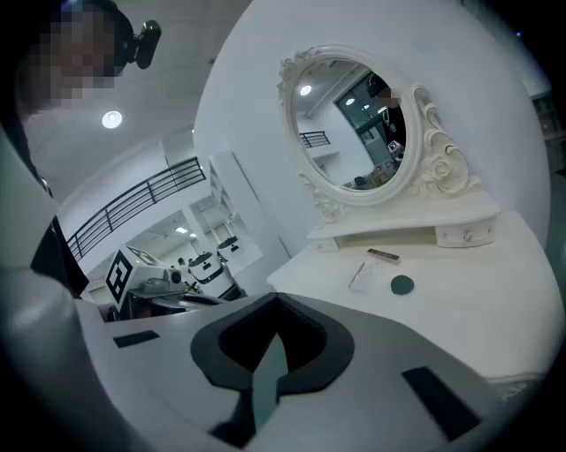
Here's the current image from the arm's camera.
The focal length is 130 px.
Give me the depth of the stick located at 384,255.
[A] 18 centimetres
[B] 35 centimetres
B
Give the depth of pixel 188,158 relative to the camera.
[A] 94 centimetres
[B] 347 centimetres
[C] 49 centimetres
[D] 180 centimetres
B
Could you figure out which of pixel 302,133 and pixel 366,249 is farther away?
[A] pixel 366,249
[B] pixel 302,133
B
Using depth, how far is pixel 180,200 from pixel 380,286?
[A] 1541 centimetres
[B] 3064 centimetres
[C] 775 centimetres
[D] 390 centimetres
D
Based on this photo, what's the distance between pixel 188,158 and the stick located at 384,255?
[A] 502 centimetres
[B] 1082 centimetres
A
I need to know: is pixel 263,137 over 170 centimetres from the camera?
[A] No
[B] Yes
A
What distance is pixel 380,286 from the camera at?
[A] 5 centimetres
[B] 9 centimetres
[C] 16 centimetres
[D] 28 centimetres
D
depth from camera for pixel 256,207
[A] 256 centimetres
[B] 132 centimetres
B
